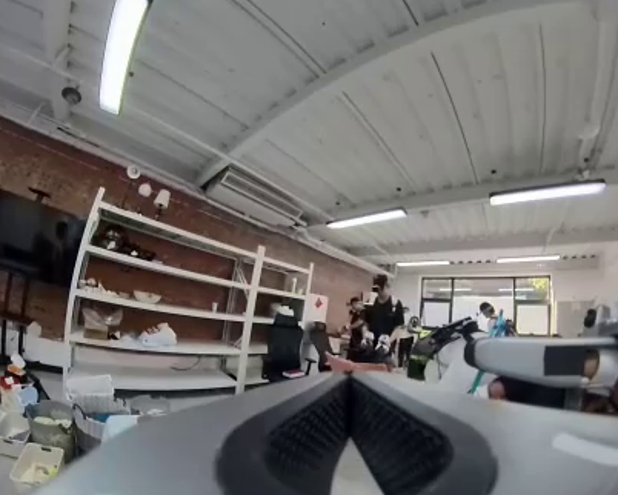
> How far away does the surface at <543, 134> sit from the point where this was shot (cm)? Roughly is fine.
129 cm.
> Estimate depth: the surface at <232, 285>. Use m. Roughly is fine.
2.77 m.
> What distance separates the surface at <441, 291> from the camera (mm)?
5242 mm.
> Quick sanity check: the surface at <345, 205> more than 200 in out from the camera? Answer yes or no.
No.
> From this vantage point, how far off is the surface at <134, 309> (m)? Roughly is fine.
2.44 m.
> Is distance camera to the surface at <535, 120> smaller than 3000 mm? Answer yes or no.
Yes.
